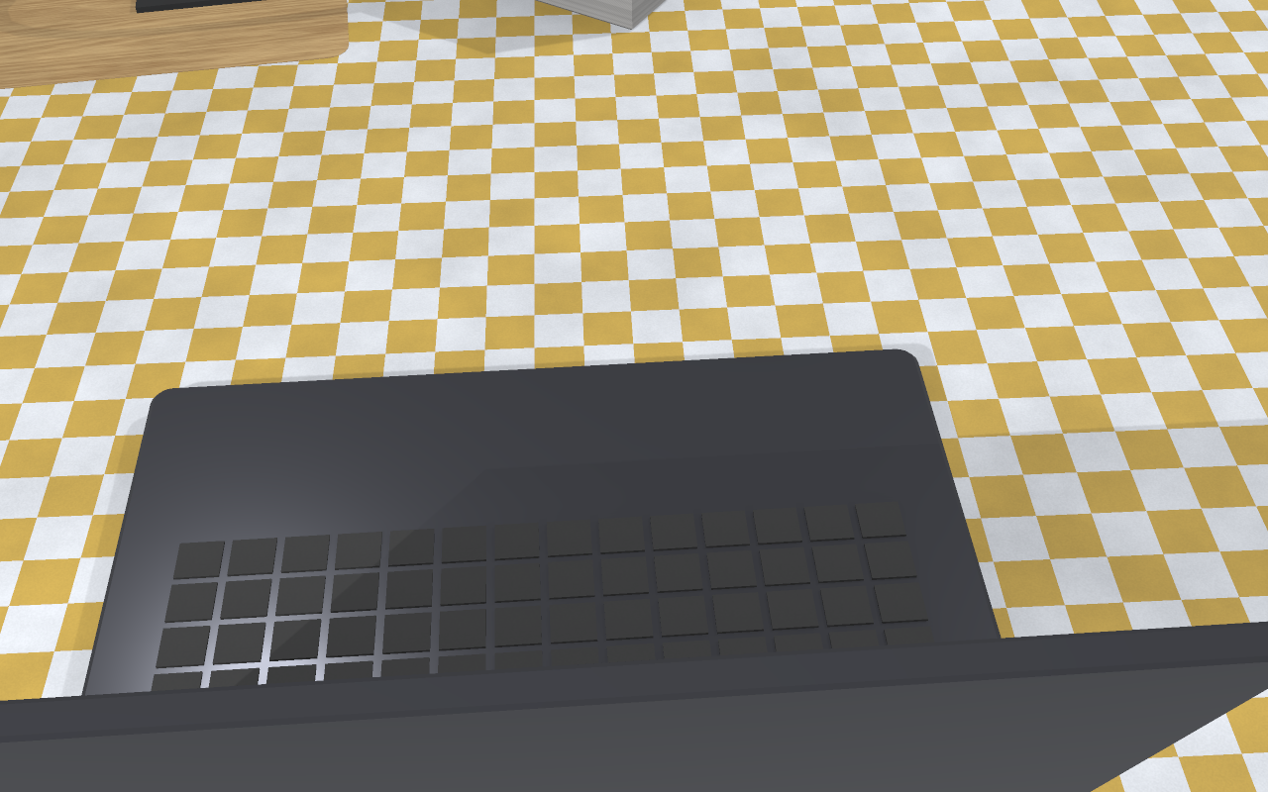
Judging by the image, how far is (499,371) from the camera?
598 mm

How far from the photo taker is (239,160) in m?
0.724

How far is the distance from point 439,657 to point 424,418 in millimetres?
116

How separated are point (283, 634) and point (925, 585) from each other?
0.224 m

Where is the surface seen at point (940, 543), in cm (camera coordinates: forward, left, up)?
(53.1, -11.1, -5.3)

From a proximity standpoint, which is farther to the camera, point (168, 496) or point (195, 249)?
point (195, 249)

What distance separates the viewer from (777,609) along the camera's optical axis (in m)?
0.509

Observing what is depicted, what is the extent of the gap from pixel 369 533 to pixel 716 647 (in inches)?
5.29

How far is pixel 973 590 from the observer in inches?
20.30

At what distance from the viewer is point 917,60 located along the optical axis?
0.783 metres

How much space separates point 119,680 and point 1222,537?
39.8 centimetres

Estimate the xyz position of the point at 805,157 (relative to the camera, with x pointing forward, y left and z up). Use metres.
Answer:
(0.721, -0.084, 0.117)

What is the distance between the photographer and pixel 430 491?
551 millimetres

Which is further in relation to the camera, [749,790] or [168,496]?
[168,496]

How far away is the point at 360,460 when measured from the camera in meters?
0.563

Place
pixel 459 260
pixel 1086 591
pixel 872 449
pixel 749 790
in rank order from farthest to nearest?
pixel 459 260 → pixel 872 449 → pixel 1086 591 → pixel 749 790

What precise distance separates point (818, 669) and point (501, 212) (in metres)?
0.445

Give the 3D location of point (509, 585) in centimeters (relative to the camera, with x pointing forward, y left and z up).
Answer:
(51.8, 4.4, -6.7)

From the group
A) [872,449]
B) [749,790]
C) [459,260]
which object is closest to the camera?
[749,790]

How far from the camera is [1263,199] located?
0.694 metres

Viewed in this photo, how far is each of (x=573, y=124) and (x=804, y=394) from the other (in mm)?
231

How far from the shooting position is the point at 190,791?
0.330 m
